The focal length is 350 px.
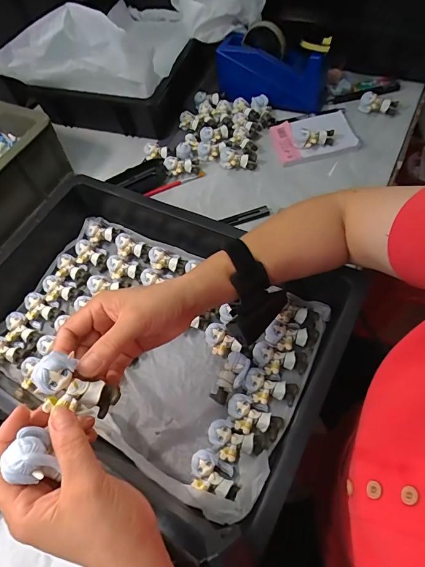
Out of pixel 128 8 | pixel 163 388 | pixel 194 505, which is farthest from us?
pixel 128 8

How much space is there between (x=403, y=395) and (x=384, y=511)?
7.8 centimetres

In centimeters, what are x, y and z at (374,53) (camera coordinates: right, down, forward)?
(22.1, -31.2, 47.6)

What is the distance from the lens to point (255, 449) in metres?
0.373

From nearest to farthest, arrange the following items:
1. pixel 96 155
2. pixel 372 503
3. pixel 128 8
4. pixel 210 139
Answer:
pixel 372 503 < pixel 210 139 < pixel 96 155 < pixel 128 8

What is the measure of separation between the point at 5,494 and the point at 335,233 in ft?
1.070

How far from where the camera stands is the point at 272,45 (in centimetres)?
49.0

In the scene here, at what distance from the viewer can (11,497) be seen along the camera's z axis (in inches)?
8.18

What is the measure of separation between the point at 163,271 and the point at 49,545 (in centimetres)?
34.6

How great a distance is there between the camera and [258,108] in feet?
1.810

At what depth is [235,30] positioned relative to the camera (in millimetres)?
515

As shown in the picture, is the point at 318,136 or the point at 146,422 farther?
the point at 318,136

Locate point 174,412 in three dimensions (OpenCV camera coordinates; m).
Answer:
(-0.044, 0.149, 0.406)

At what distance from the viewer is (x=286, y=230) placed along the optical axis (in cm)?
34.4

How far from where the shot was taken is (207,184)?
558 mm

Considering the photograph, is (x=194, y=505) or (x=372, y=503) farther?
(x=194, y=505)

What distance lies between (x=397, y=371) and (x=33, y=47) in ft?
2.132

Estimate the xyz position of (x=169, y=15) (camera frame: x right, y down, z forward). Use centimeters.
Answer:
(-8.1, -50.5, 65.8)

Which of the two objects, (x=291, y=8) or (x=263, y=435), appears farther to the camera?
(x=291, y=8)

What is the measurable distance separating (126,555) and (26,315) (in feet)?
1.178

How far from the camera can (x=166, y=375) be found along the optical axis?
43.6cm

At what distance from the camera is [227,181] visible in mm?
552

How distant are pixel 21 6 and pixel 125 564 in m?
0.787
